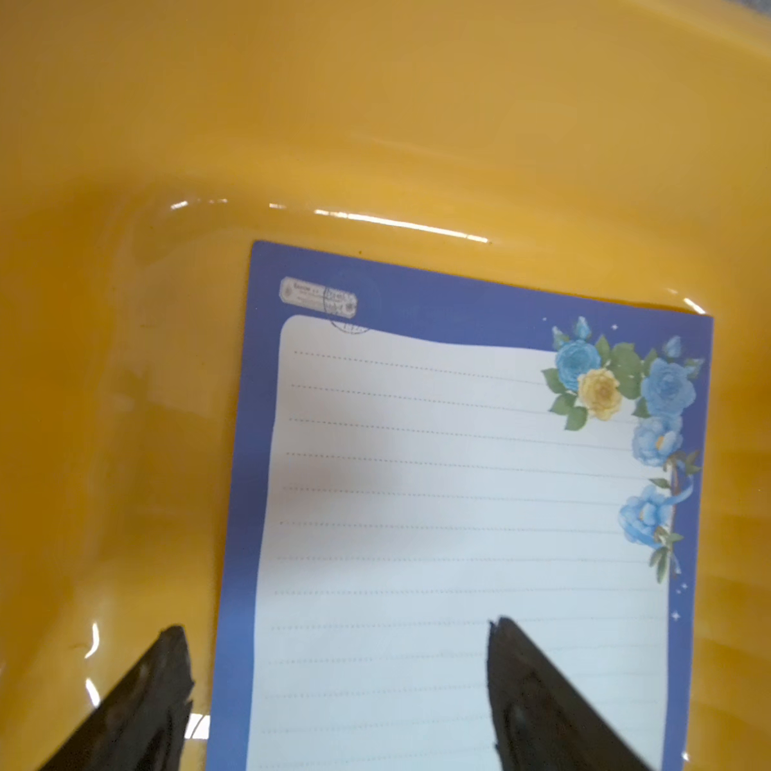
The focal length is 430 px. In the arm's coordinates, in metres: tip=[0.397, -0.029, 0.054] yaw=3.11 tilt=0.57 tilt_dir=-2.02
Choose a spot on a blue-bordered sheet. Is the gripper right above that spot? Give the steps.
Blue-bordered sheet: pixel (473, 426)
Where the gripper would land: (315, 589)
Offset right in the picture: about 0.050 m
Offset up in the picture: about 0.043 m
Picture right, in the arm's axes = (cos(yaw), sin(yaw)) = (cos(3.11), sin(3.11)) = (-1.000, 0.032)
Picture up, in the arm's axes = (-sin(yaw), cos(yaw)) = (-0.032, -1.000)
Move = offset right * picture right + offset up * picture up = 0.050 * (-1.000, 0.032) + 0.043 * (-0.032, -1.000) = (-0.051, -0.041) m
New position = tip + move = (0.397, -0.029) + (-0.051, -0.041) = (0.346, -0.070) m
Length of the move = sqrt((-0.051)^2 + (-0.041)^2) = 0.065 m
Lined up (within 0.02 m)? 0.065 >= 0.02, so no
